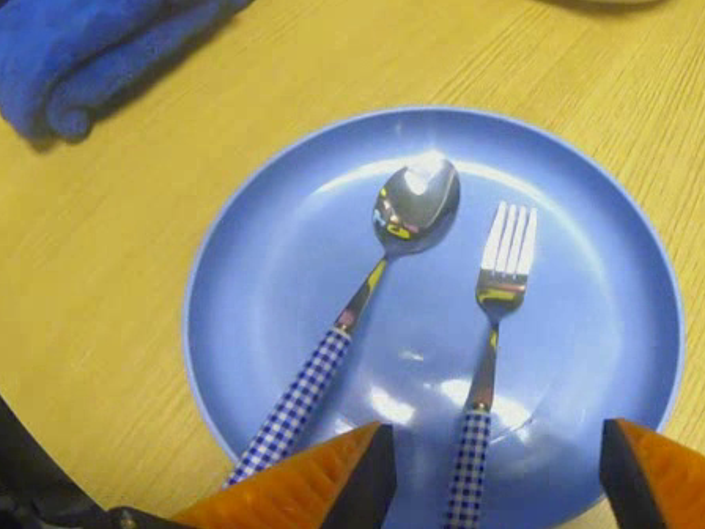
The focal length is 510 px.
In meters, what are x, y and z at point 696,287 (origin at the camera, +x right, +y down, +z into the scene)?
(0.182, 0.018, 0.227)

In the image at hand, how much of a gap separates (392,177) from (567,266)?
3.93 inches

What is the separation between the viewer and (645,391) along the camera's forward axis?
0.191 meters

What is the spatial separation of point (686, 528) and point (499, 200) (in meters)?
0.198

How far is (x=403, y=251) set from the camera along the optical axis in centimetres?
24.1

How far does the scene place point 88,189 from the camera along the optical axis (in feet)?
0.995

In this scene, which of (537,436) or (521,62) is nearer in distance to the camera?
(537,436)

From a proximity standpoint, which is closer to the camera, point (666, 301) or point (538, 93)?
point (666, 301)

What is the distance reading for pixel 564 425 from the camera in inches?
7.91

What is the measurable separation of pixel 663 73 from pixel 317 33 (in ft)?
0.813

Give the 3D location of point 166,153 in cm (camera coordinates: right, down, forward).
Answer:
(-12.4, -7.5, 30.2)

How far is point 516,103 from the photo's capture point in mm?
282

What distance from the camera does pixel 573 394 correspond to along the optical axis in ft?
0.678

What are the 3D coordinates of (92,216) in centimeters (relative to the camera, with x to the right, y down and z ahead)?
(-17.3, -2.8, 29.5)

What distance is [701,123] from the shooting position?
0.862 ft

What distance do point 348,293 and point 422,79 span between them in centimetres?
16.4

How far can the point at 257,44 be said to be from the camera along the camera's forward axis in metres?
0.324

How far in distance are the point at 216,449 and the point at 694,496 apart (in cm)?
20.9

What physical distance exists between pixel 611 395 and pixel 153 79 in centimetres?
36.5

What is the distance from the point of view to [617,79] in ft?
0.921
